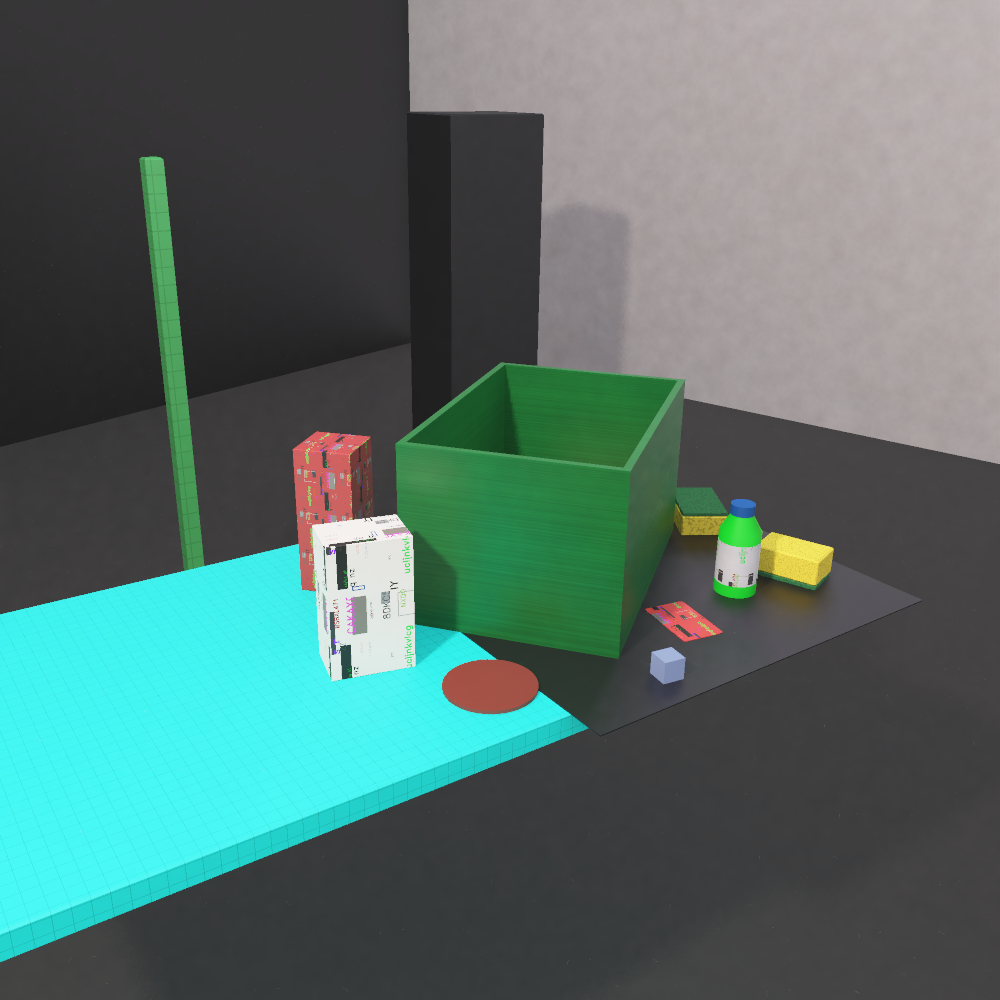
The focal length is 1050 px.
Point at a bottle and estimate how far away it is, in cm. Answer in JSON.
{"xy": [738, 551], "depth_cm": 127.4}
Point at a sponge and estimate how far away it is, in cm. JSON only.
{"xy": [794, 561], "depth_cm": 132.2}
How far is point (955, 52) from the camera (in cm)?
375.7
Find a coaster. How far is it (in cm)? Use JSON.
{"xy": [490, 686], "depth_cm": 109.3}
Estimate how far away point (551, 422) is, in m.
1.483
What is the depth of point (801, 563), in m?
1.317
